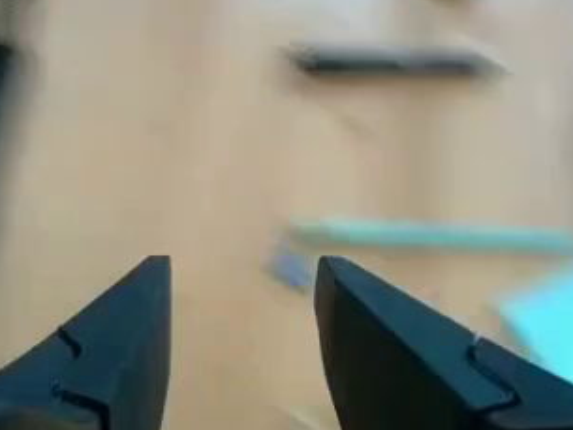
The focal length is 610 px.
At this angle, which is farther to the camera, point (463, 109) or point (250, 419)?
point (463, 109)

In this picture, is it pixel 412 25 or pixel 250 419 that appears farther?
pixel 412 25

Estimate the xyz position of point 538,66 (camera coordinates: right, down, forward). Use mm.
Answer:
(167, -102, 443)

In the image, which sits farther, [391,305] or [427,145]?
[427,145]

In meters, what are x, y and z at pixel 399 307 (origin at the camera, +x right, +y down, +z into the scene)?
(0.015, 0.012, 0.088)

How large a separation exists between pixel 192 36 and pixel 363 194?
4.96 inches

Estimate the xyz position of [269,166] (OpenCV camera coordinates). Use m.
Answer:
(-0.010, -0.025, 0.318)

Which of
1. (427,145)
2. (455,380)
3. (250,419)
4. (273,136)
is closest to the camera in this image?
(455,380)

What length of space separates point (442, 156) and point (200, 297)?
0.577 ft

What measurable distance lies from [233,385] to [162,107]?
138mm

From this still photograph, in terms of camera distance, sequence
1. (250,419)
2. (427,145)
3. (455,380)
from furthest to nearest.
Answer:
(427,145) > (250,419) > (455,380)

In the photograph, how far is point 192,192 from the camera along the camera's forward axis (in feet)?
0.960

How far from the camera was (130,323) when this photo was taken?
74 mm

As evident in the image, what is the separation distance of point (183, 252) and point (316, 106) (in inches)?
4.74

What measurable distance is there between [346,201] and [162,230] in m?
0.103

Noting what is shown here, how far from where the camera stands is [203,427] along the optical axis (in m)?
0.258

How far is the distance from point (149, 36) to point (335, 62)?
11.2 centimetres

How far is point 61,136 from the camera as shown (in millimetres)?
271

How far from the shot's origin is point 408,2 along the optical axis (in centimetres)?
41.1

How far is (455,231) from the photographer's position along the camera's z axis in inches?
14.06

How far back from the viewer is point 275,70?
0.341m

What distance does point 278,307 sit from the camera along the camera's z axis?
29.3 centimetres

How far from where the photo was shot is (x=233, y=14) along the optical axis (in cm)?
34.4
